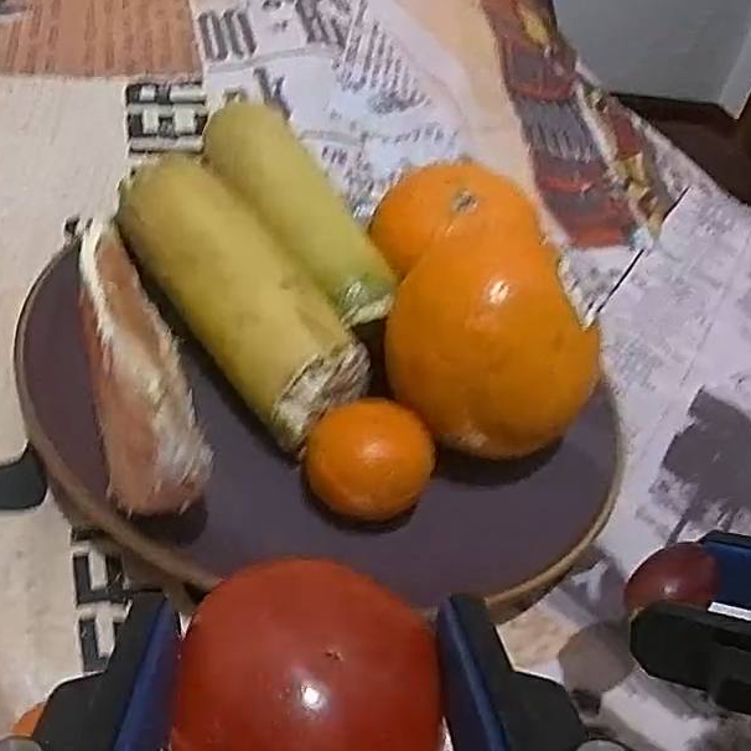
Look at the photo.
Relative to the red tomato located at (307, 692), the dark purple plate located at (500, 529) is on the right in the image.
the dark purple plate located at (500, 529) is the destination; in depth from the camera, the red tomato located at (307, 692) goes farther
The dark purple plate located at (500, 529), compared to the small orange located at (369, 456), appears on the right side in the image.
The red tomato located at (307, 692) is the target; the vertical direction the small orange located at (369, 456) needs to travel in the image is down.
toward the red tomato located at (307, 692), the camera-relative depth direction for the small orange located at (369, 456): closer
